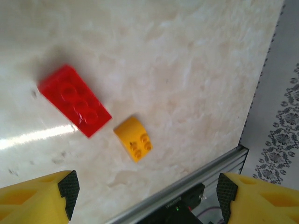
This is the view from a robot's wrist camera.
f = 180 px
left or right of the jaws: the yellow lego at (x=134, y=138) left
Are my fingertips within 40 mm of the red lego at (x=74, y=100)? no
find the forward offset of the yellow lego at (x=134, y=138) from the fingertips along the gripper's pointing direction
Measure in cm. 11.7
